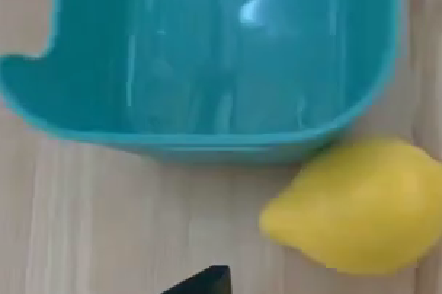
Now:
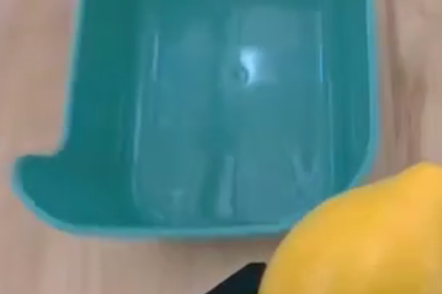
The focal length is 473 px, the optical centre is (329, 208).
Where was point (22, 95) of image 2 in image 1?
[7, 2]
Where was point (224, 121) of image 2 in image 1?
[226, 37]
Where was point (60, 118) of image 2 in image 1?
[49, 29]
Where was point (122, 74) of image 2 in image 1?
out of view
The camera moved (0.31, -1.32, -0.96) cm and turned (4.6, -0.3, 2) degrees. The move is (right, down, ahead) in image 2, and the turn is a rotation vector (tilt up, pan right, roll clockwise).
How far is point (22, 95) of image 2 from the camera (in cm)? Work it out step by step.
Match in image 1: (7, 2)
Lens distortion: too large to triangulate
Depth ~ 19.9 cm
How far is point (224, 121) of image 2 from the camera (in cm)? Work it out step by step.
Match in image 1: (226, 37)
Lens distortion: small
Corrected for the turn = (226, 37) rotated by (-4.6, 0.3, -2) degrees = (226, 82)
Parallax in y = 82 - 121 = -39 px
Pixels from centre = 82 - 208 = -126 px
Depth = (focal length * move down - pixels from centre * move ahead) / parallax = (473 * (-1.32) - (-126) * (-0.96)) / (-39) = (-624.36 - 120.96) / (-39) = -745.32 / (-39) = 19.1 cm
